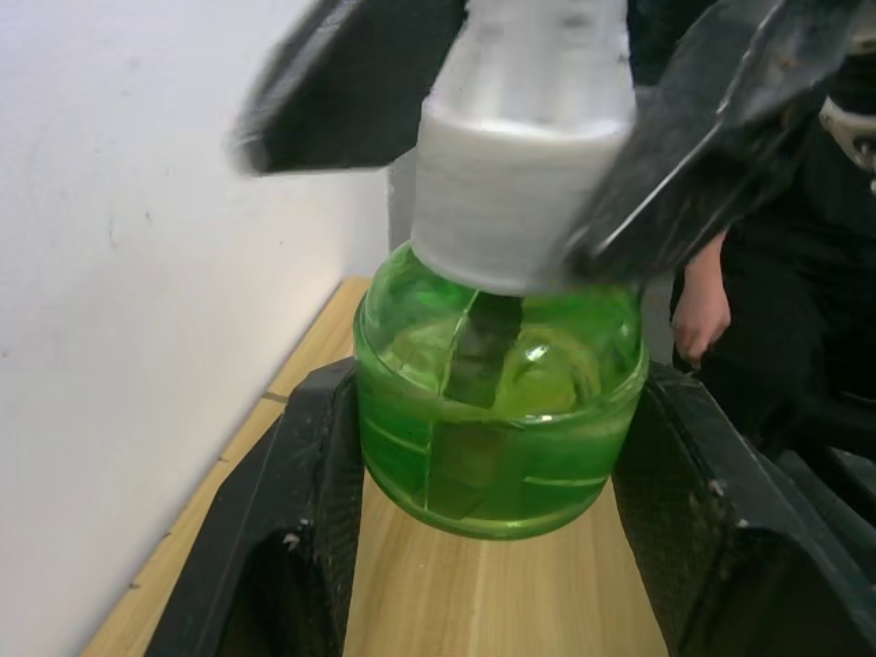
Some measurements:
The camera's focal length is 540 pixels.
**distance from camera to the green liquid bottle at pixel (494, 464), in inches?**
2.7 in

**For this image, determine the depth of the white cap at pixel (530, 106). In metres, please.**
0.052 m

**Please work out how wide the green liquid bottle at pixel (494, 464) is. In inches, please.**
1.4 in

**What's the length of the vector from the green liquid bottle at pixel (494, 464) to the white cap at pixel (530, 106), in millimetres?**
42 mm

